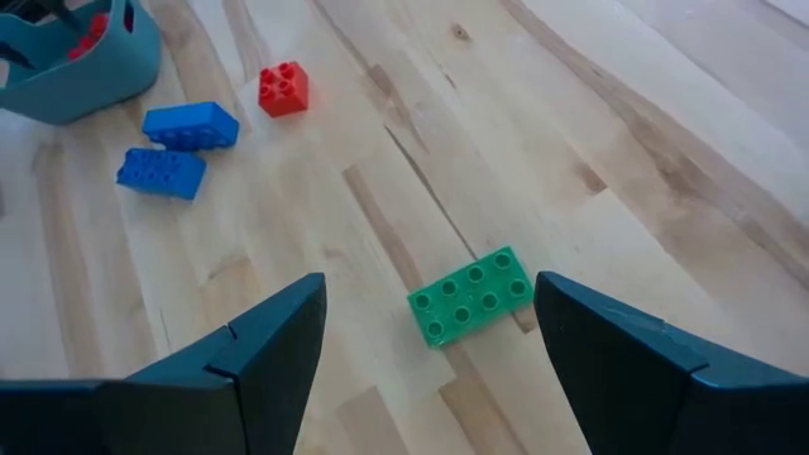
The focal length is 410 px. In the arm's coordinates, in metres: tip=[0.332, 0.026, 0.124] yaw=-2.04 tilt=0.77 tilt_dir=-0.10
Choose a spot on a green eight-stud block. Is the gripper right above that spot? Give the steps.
Green eight-stud block: pixel (477, 295)
Where the gripper would land: (501, 335)
Error right in the picture: about -0.009 m
Error up in the picture: about 0.020 m
Picture right, in the arm's axes = (cos(yaw), sin(yaw)) = (cos(-2.04), sin(-2.04)) = (-0.452, -0.892)
Picture up, in the arm's axes = (-sin(yaw), cos(yaw)) = (0.892, -0.452)
Move = error right * picture right + error up * picture up = -0.009 * (-0.452, -0.892) + 0.020 * (0.892, -0.452) = (0.022, -0.001) m
Goal = tip + move = (0.332, 0.026) + (0.022, -0.001) = (0.354, 0.025) m
Length of the move = sqrt(0.022^2 + (-0.001)^2) = 0.022 m
Lined up (within 0.02 m)? 0.022 >= 0.02, so no
